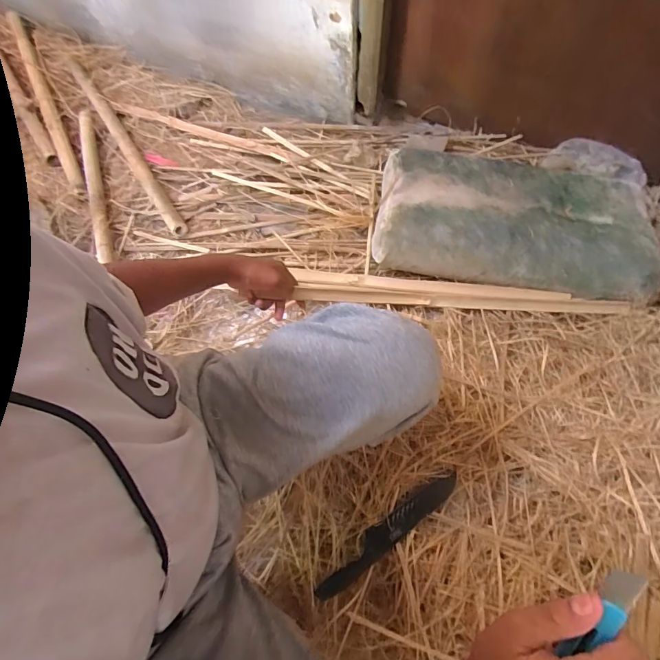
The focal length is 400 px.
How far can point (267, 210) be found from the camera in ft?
3.317

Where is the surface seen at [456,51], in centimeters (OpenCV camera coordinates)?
(31.7, -69.8, 99.1)

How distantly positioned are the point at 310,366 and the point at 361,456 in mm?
343

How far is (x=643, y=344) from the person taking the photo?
0.805m

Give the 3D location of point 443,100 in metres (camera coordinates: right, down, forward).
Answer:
(0.315, -0.639, 1.104)

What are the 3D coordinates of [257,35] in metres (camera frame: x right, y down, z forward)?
(-0.179, -0.727, 0.978)

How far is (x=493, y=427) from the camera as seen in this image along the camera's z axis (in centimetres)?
73.7

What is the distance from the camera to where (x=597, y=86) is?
3.052ft

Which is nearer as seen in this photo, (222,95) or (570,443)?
(570,443)

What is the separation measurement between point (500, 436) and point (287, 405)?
481 mm

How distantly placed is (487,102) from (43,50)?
1363 mm

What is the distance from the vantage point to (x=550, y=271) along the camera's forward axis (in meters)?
0.821

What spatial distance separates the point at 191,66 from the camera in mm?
1131

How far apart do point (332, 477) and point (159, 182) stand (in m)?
0.859

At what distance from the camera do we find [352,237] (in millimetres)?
969

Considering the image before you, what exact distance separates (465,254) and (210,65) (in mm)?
892

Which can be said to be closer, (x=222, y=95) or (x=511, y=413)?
(x=511, y=413)

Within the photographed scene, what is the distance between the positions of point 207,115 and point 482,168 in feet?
2.575

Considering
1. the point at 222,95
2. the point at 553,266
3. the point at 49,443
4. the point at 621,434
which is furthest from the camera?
the point at 222,95

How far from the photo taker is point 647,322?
2.715 feet

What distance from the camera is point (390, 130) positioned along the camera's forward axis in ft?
3.688

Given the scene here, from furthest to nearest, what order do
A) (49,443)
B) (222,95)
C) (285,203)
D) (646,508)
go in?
(222,95) > (285,203) > (646,508) > (49,443)
